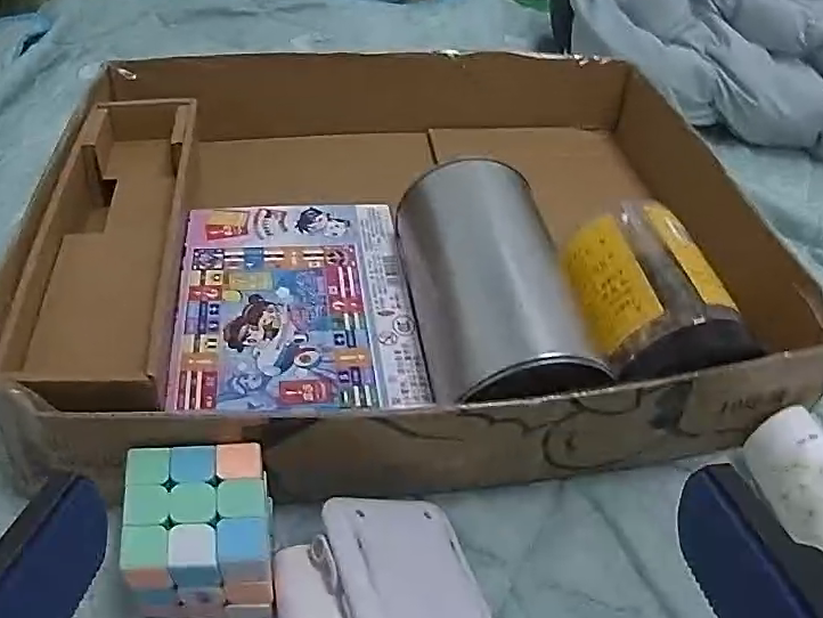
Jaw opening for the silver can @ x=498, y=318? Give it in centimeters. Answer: 7.7
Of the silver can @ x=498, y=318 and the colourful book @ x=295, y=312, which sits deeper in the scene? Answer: colourful book
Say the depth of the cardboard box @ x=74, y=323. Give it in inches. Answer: 13.3
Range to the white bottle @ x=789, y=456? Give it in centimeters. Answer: 30.7
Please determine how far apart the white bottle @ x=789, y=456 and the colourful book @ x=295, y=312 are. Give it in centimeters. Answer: 27.1
